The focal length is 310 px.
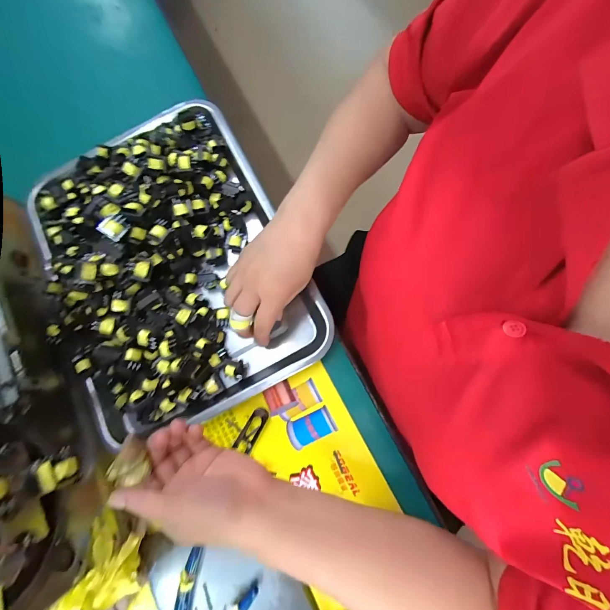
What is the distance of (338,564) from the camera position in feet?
0.777

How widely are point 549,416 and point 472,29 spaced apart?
9.61 inches

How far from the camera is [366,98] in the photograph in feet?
1.053

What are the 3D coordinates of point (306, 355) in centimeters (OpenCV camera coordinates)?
(0.1, 5.7, 35.2)

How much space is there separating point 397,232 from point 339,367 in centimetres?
17.1

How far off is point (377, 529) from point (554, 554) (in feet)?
0.417

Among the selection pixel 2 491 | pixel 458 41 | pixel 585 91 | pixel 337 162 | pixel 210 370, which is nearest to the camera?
pixel 585 91

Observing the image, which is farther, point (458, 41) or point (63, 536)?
point (63, 536)

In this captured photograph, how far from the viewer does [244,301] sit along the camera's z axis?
308mm

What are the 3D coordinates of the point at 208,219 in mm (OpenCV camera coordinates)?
(-117, -105, 385)

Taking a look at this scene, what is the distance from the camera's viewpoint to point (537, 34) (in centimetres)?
16.5

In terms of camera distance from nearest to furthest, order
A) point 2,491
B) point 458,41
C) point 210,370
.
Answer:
point 2,491
point 458,41
point 210,370

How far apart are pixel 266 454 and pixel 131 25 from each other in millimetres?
1148

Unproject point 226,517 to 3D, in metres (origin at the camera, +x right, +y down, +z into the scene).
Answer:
(-0.059, 0.161, 0.238)

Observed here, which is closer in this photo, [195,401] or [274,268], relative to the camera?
[274,268]

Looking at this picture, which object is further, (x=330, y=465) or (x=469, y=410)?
(x=330, y=465)

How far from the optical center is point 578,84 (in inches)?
5.72

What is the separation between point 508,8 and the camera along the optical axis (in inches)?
7.27

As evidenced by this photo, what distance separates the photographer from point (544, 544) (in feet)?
0.559

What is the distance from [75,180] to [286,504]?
1.514ft

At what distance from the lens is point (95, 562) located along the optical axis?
274 millimetres

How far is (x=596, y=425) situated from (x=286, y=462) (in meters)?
0.278

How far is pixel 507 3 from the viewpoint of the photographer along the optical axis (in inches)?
7.32
